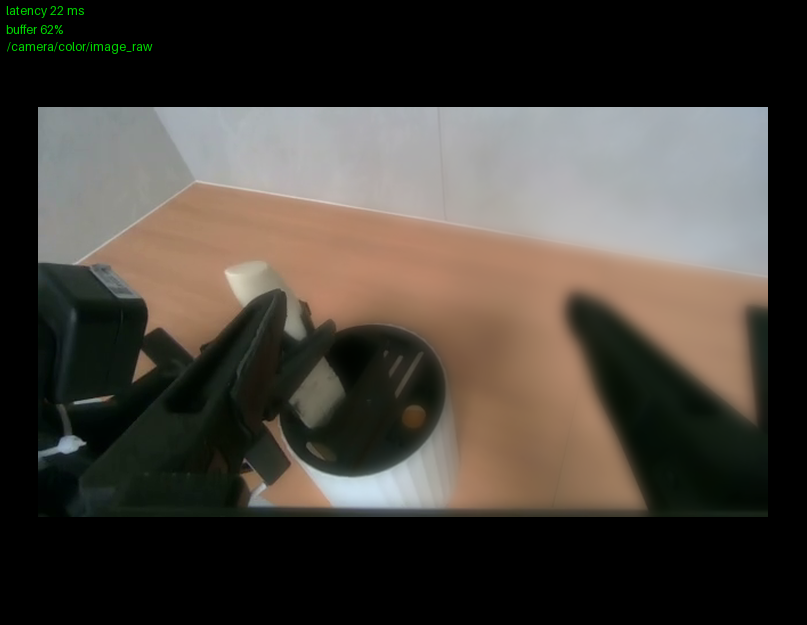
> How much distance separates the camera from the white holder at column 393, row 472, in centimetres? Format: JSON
{"result_cm": 27.5}
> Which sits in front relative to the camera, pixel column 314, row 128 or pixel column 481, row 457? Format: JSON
{"result": "pixel column 481, row 457"}
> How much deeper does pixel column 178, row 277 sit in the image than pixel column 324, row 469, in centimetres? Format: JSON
{"result_cm": 54.3}
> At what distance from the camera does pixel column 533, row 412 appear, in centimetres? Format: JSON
{"result_cm": 49.0}
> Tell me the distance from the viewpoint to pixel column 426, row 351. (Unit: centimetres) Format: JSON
{"result_cm": 33.8}
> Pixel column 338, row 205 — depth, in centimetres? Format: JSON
{"result_cm": 89.8}
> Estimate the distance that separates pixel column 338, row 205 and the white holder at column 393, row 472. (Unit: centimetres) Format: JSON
{"result_cm": 74.1}
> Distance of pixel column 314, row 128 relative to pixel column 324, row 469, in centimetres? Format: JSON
{"result_cm": 69.8}
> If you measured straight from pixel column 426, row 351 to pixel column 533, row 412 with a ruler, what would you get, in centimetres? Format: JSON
{"result_cm": 23.7}
